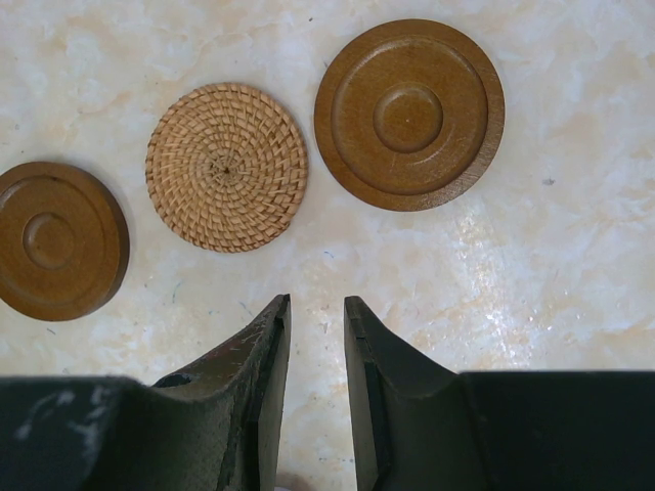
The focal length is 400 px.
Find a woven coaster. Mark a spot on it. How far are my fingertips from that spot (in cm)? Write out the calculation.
Where the fingertips would meet: at (317, 303), depth ≈ 14.9 cm
Woven coaster: at (226, 161), depth ≈ 25.3 cm
Forward = object depth − fingertip depth = 25.3 − 14.9 = 10.4 cm
Right of the fingertips ≈ -6.0 cm
Down from the fingertips ≈ -7.6 cm
Distance = √(forward² + right² + down²) = √(10.4² + (-6.0)² + (-7.6)²) = 14.2 cm
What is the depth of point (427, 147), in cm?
23.4
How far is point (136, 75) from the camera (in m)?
0.26
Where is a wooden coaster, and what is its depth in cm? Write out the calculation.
Position in the image: (410, 107)
Edges: (314, 115), (504, 115)
Size in the image = 504 − 314 = 190 px
Real size ≈ 10.8 cm
Depth = focal length × real size / size in the image = 400 × 10.8 / 190 = 22.7 cm
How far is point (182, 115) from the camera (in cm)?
25.4
